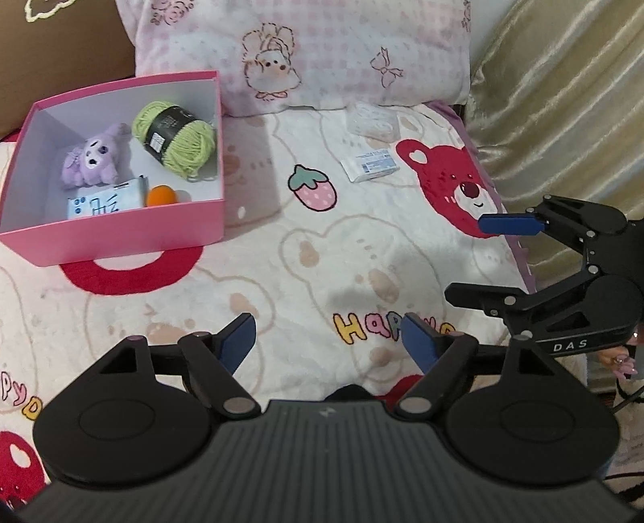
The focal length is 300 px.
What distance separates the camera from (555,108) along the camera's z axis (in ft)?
1.950

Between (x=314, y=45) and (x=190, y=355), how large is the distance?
1.577ft

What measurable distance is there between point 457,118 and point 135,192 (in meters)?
0.630

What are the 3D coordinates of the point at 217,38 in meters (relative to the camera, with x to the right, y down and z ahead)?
(-0.155, -0.303, 0.335)

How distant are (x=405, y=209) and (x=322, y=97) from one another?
0.236 m

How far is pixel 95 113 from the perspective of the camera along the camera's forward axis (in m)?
0.301

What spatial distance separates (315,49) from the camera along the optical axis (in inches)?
15.99

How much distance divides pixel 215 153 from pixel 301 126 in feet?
0.506

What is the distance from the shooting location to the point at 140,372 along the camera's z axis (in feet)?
0.218

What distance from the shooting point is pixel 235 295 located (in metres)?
0.341

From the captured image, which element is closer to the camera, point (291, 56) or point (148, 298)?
point (148, 298)

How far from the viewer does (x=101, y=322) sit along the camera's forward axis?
0.895ft

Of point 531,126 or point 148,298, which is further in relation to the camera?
point 531,126

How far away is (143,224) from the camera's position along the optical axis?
10.31 inches

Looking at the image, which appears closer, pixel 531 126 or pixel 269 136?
pixel 269 136

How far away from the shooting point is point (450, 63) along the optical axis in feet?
1.603

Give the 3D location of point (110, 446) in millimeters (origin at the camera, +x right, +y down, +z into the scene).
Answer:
(-43, 40, 38)

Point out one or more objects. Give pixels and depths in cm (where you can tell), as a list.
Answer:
- gold curtain (564, 101): 56.0 cm
- blue-and-white packet (105, 201): 30.6 cm
- green yarn ball (177, 139): 32.3 cm
- pink checked pillow (302, 52): 40.3 cm
- clear plastic packet (374, 121)
- purple plush (91, 161): 30.2 cm
